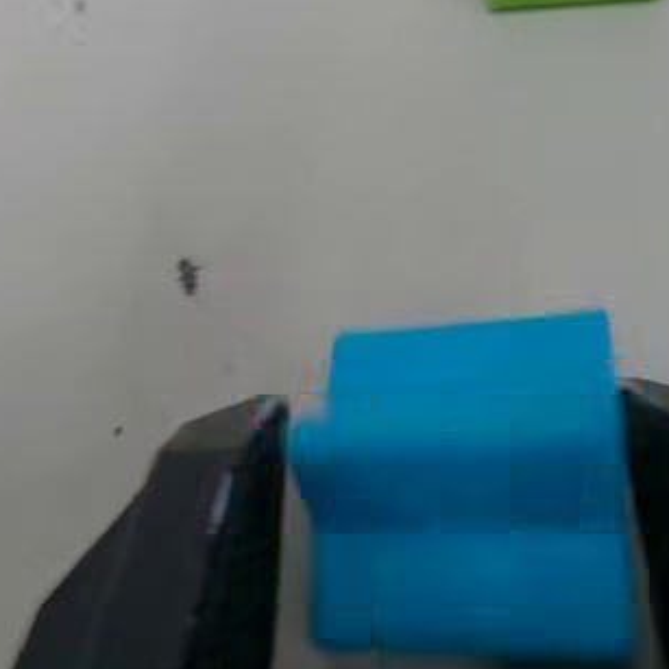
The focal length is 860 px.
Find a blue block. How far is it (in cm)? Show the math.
Position in the image: (473, 484)
Opposite edges: (446, 325), (476, 655)
Size in the image = sqrt((476 - 446)^2 + (655 - 325)^2) = 331 px
Real size ≈ 3.5 cm
Distance from the camera = focal length * real size / size in the image = 860 * 3.5 / 331 = 9.1 cm
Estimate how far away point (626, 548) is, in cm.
8.7
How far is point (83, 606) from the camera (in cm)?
6.6
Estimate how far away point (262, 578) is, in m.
0.087
